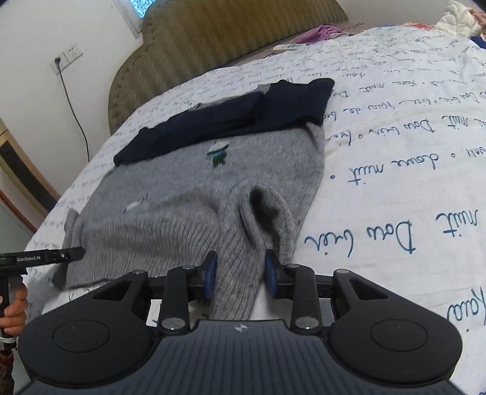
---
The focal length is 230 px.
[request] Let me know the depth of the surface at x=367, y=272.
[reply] Around 4.9 in.
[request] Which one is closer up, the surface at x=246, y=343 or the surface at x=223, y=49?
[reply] The surface at x=246, y=343.
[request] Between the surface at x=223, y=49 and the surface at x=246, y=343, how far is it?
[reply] Around 54.0 in.
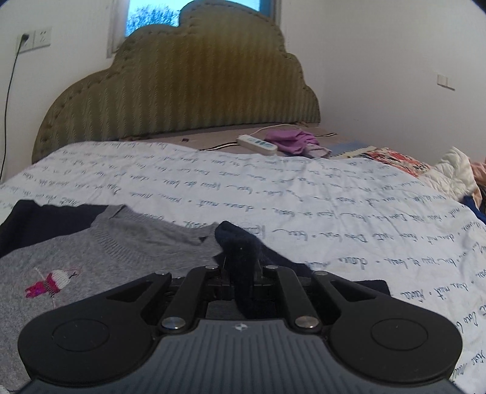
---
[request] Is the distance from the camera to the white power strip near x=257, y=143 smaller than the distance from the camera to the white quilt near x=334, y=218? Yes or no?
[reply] No.
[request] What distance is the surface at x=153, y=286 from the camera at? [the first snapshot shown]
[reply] Around 3.5 in.
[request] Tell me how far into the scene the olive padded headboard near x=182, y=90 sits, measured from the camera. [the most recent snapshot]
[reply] Around 38.5 in.
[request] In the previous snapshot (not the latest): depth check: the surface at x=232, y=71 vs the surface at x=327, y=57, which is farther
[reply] The surface at x=232, y=71.
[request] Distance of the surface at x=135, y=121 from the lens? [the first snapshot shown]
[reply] Around 28.7 in.
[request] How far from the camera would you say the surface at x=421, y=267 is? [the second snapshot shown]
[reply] Around 10.0 in.
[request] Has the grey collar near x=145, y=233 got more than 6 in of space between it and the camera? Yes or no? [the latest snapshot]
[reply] Yes.
